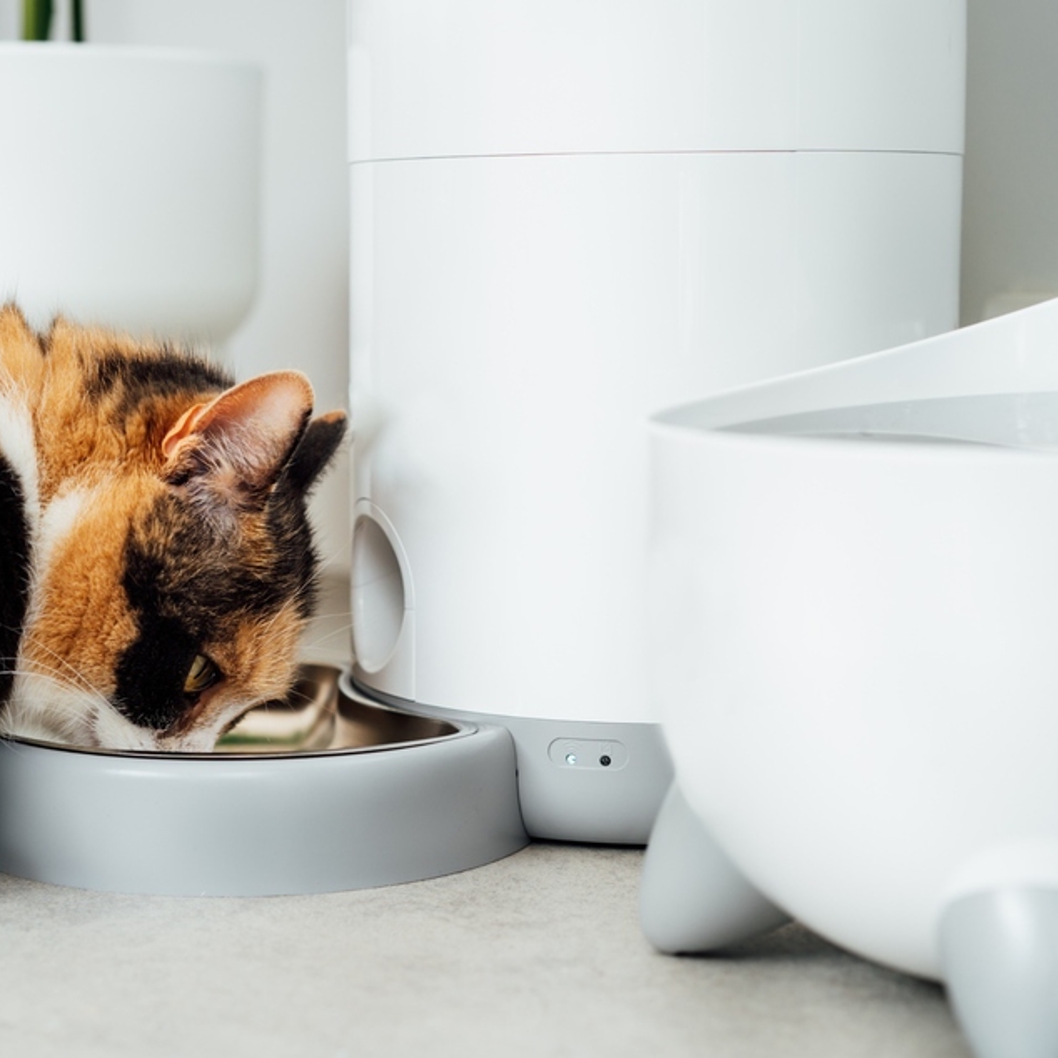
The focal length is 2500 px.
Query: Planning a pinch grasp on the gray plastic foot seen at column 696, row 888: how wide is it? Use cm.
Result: 3.9 cm.
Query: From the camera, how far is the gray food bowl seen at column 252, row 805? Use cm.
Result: 73.3 cm.
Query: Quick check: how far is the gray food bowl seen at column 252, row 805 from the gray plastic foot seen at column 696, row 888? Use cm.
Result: 14.0 cm.
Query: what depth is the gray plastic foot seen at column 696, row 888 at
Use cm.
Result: 66.6 cm.
